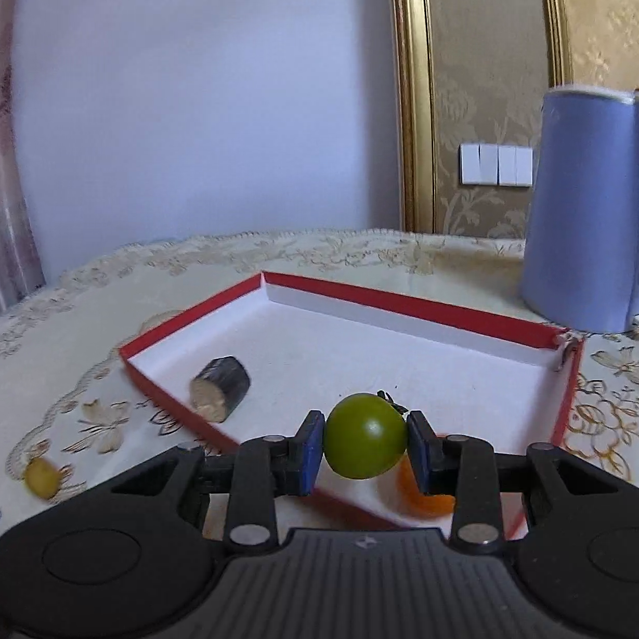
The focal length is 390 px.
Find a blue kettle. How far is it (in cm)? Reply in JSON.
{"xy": [592, 263], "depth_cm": 30.6}
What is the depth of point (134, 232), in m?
0.96
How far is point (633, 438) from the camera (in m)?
0.21
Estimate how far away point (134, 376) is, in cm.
27.4
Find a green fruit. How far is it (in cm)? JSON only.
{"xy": [364, 439], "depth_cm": 12.5}
